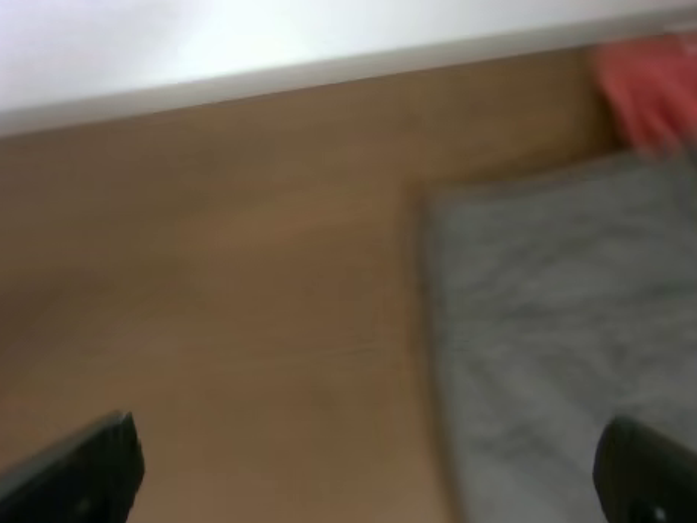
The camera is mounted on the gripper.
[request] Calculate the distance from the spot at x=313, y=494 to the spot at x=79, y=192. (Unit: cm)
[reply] Between the spot at x=313, y=494 and the spot at x=79, y=192, the distance is 29.9 centimetres.
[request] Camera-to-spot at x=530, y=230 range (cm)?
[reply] Looking through the camera, the spot at x=530, y=230 is about 34.6 centimetres away.
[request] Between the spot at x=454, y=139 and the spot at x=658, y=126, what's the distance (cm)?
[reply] The segment joining the spot at x=454, y=139 and the spot at x=658, y=126 has a length of 15.3 centimetres.
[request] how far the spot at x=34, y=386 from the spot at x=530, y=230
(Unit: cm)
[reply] Between the spot at x=34, y=386 and the spot at x=530, y=230, the distance is 36.9 centimetres.
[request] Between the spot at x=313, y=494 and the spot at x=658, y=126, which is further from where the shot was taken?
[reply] Comparing how far the spot at x=658, y=126 and the spot at x=313, y=494 are from the camera, the farther is the spot at x=658, y=126.
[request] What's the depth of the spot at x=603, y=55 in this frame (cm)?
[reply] In this image, the depth of the spot at x=603, y=55 is roughly 40.4 centimetres.
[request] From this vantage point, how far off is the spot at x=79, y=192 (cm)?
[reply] From the lens, the spot at x=79, y=192 is about 40.8 centimetres away.
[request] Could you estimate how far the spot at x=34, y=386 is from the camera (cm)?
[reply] Along the camera's viewing axis, the spot at x=34, y=386 is 35.5 centimetres out.
